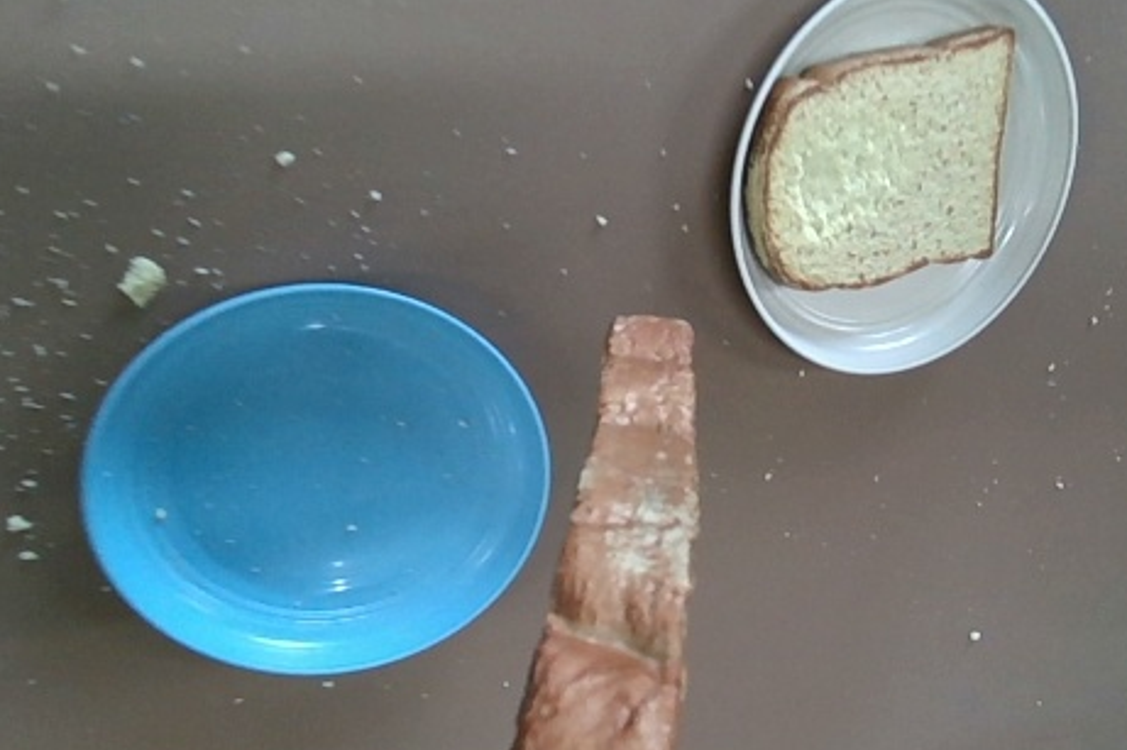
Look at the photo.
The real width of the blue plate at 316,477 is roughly 0.196 m.
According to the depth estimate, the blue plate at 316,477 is 0.436 m from the camera.
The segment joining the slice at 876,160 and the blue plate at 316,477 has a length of 0.301 m.
